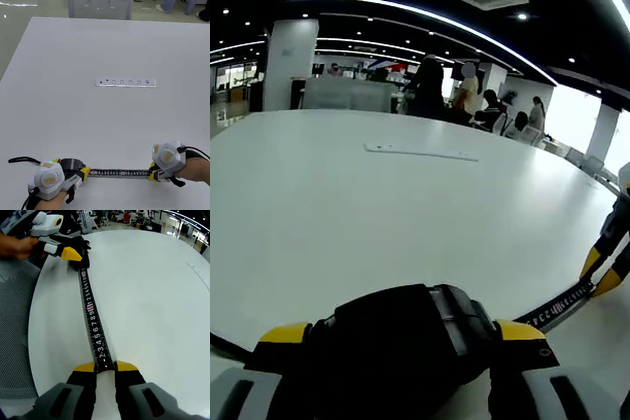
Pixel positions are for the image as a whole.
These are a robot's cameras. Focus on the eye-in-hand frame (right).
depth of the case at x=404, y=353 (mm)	64
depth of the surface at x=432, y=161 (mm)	430
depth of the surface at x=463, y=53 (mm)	5151
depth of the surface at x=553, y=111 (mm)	4894
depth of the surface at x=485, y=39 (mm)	3791
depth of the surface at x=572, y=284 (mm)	206
